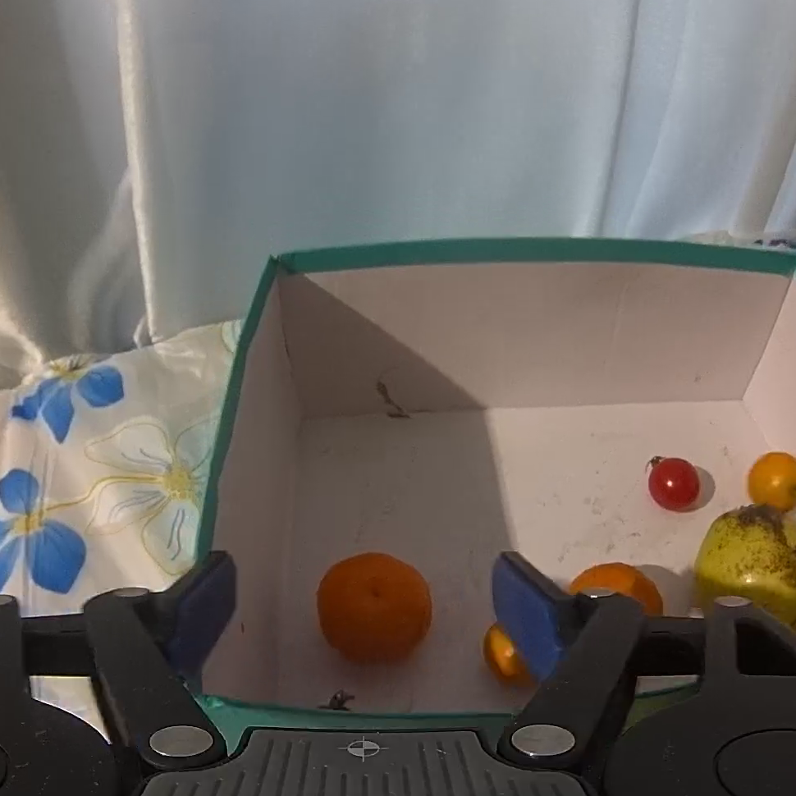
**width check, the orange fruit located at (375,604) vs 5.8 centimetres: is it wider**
No.

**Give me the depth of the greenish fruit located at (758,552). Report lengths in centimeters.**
~20.3 centimetres.

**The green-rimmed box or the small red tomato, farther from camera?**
The green-rimmed box.

